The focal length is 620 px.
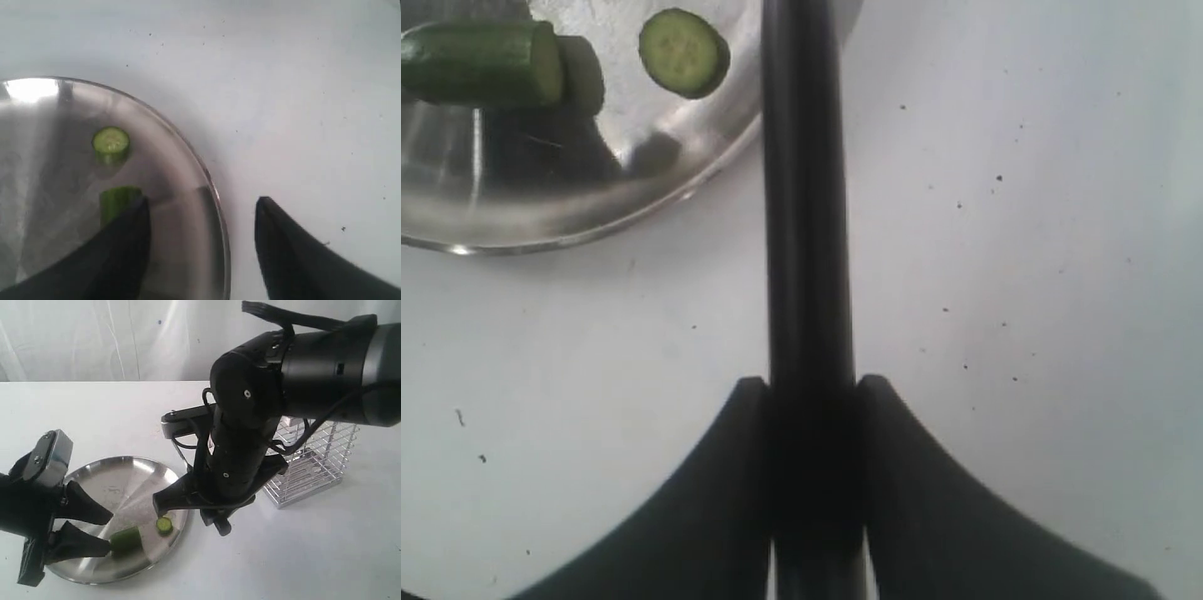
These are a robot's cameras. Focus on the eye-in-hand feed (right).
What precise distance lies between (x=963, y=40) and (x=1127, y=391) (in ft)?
0.488

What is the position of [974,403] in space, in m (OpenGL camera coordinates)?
(0.069, -0.053, -0.246)

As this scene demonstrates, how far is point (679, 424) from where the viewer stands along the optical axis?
0.836ft

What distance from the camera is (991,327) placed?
24.2 centimetres

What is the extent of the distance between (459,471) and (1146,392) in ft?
0.924

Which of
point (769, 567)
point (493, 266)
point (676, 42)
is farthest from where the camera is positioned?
point (493, 266)

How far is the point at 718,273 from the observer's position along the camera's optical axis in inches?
9.62

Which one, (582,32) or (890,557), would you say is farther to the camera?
(582,32)

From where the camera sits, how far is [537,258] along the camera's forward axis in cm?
24.8

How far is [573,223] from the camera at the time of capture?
0.240 m

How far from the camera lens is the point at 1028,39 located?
0.737ft

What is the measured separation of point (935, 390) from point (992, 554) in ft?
0.609

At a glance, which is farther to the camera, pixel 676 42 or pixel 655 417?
pixel 655 417

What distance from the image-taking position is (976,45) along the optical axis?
0.226 m

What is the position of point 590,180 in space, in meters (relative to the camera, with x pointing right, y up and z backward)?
(-0.080, 0.035, -0.237)

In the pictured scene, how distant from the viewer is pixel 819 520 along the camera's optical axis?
0.098 metres

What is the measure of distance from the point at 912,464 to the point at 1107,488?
20.6 cm

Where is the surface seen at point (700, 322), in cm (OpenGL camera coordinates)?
(-4.0, -2.0, -24.8)

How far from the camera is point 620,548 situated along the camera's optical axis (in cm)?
6.6

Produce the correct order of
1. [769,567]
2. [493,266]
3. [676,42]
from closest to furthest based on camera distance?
[769,567] → [676,42] → [493,266]

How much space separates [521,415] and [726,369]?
0.291ft

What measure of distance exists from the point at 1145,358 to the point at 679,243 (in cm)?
18.6

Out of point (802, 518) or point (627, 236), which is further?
point (627, 236)
